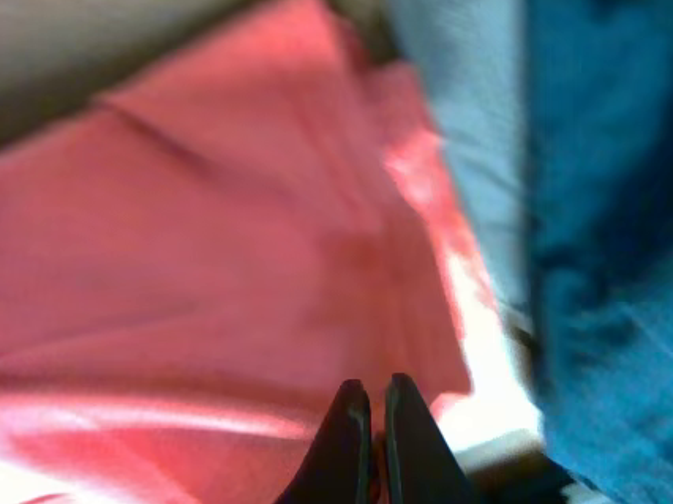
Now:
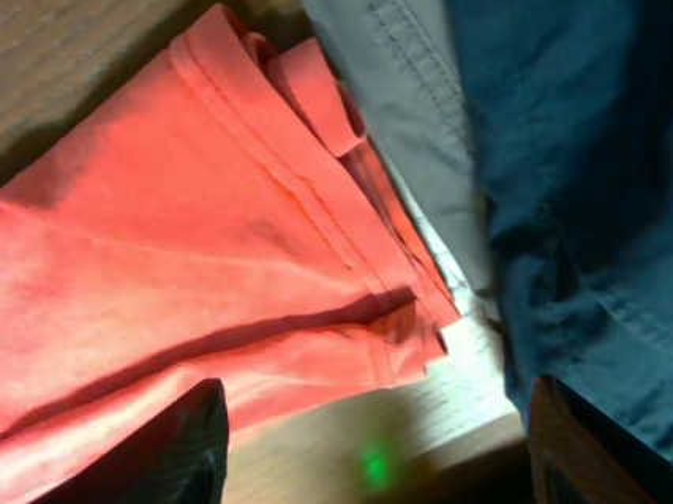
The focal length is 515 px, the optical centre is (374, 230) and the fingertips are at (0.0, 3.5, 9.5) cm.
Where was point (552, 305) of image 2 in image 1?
[584, 314]
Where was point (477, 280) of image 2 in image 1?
[516, 293]
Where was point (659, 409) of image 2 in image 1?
[660, 416]
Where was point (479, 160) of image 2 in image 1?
[531, 187]
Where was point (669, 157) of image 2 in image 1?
out of view
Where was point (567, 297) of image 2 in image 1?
[599, 307]
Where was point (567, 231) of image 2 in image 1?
[605, 251]
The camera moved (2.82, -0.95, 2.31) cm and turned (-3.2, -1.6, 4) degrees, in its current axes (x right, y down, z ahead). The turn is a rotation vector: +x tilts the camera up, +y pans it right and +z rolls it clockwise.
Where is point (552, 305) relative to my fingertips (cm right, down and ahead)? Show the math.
In image 1: (584, 314)
Lens distortion: small
Without the rotation = (584, 314) rotated by (3.2, 1.6, -4) degrees = (604, 270)
Disparity in x = 604 − 552 = 52 px
Pixels from centre = 604 − 374 = 230 px
Depth = (focal length × move right − pixels from centre × move ahead) ÷ disparity = (515 × 2.82 − 230 × 2.31) ÷ 52 = (1452.3 − 531.3) ÷ 52 = 921 ÷ 52 = 17.7 cm
Right of the camera = (x − centre x) × depth ÷ focal length = (552 − 374) × 17.7 ÷ 515 = 6.1 cm
Down from the camera = (y − centre y) × depth ÷ focal length = (305 − 230) × 17.7 ÷ 515 = 2.6 cm
From the fingertips = (right, down, depth) − fingertips = (6.1, 2.6, 17.7) − (0.0, 3.5, 9.5) = (6.1, -0.9, 8.2) cm
Is that point where the fingertips would close? no
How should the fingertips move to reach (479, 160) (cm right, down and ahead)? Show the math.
In image 1: (531, 187)
Lens distortion: small
Without the rotation = (531, 187) rotated by (3.2, 1.6, -4) degrees = (544, 146)
Disparity in x = 544 − 479 = 65 px
Pixels from centre = 544 − 374 = 170 px
Depth = (focal length × move right − pixels from centre × move ahead) ÷ disparity = (515 × 2.82 − 170 × 2.31) ÷ 65 = (1452.3 − 392.7) ÷ 65 = 1059.6 ÷ 65 = 16.3 cm
Right of the camera = (x − centre x) × depth ÷ focal length = (479 − 374) × 16.3 ÷ 515 = 3.3 cm
Down from the camera = (y − centre y) × depth ÷ focal length = (160 − 230) × 16.3 ÷ 515 = -2.2 cm
From the fingertips = (right, down, depth) − fingertips = (3.3, -2.2, 16.3) − (0.0, 3.5, 9.5) = (3.3, -5.7, 6.8) cm
Is that point where the fingertips would close? no
